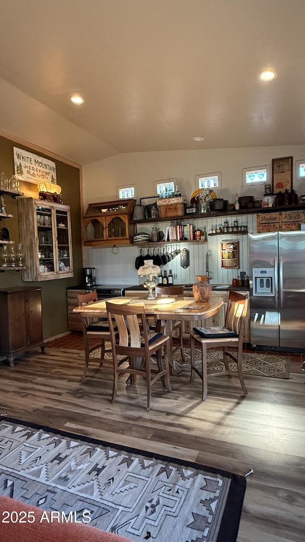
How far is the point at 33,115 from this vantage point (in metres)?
4.17

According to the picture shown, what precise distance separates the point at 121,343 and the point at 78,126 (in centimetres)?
335

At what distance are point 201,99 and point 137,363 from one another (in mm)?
2852

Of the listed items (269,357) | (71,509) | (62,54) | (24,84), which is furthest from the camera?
(269,357)

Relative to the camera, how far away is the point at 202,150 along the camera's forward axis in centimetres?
529

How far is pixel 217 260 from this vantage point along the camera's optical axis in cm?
528

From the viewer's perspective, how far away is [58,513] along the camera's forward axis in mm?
1666

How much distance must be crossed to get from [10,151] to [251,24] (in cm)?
365

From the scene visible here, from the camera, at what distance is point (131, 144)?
5.24 m

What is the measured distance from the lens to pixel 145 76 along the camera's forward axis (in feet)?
9.89

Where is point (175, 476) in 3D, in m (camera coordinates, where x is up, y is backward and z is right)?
(-1.24, -1.92, 0.14)

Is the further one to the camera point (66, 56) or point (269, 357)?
point (269, 357)

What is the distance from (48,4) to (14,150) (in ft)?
9.03

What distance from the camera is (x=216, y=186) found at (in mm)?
5246

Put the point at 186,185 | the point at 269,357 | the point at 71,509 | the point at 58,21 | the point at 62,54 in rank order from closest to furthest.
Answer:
the point at 71,509, the point at 58,21, the point at 62,54, the point at 269,357, the point at 186,185

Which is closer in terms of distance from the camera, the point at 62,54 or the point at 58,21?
the point at 58,21

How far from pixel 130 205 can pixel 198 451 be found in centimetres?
426

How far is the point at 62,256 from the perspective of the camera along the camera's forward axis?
17.5ft

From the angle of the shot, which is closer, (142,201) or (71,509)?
(71,509)

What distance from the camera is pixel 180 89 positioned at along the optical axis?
319 centimetres

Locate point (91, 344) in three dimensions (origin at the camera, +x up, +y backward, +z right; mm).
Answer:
(-1180, -5113, -974)

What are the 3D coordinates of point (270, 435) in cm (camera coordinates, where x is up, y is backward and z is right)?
(-121, -236, 87)

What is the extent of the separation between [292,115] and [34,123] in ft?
10.9
